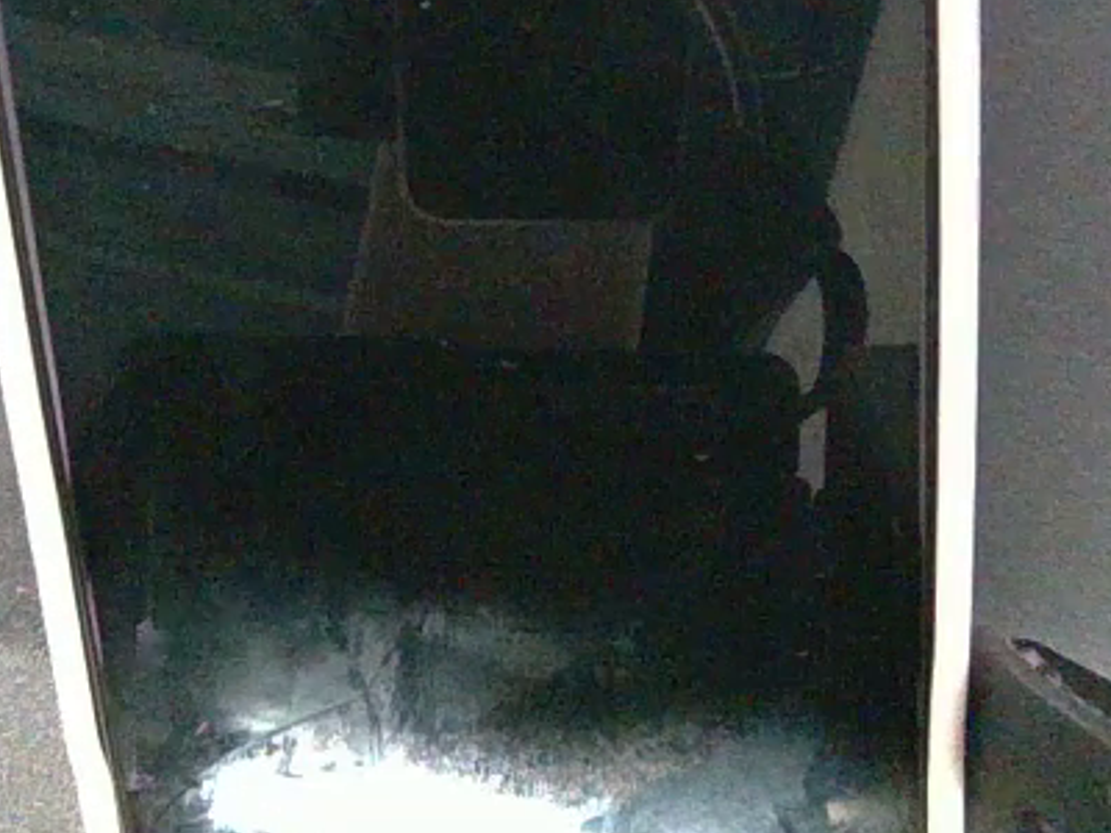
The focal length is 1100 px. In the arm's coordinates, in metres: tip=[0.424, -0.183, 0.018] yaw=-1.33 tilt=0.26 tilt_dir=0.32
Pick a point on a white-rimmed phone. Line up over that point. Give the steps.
White-rimmed phone: pixel (465, 31)
Where the gripper would land: (446, 695)
Gap right in the picture ≈ 0.001 m
Gap up in the picture ≈ 0.056 m
Picture right, in the arm's axes = (cos(yaw), sin(yaw)) = (cos(-1.33), sin(-1.33)) = (0.238, -0.971)
Picture up, in the arm's axes = (-sin(yaw), cos(yaw)) = (0.971, 0.238)
Move = gap right × picture right + gap up × picture up = 0.001 × (0.238, -0.971) + 0.056 × (0.971, 0.238) = (0.055, 0.012) m
Goal = tip + move = (0.424, -0.183) + (0.055, 0.012) = (0.479, -0.171) m
Length of the move = √(0.055² + 0.012²) = 0.056 m
Already lined up (within 0.02 m)? 0.056 ≥ 0.02, so no
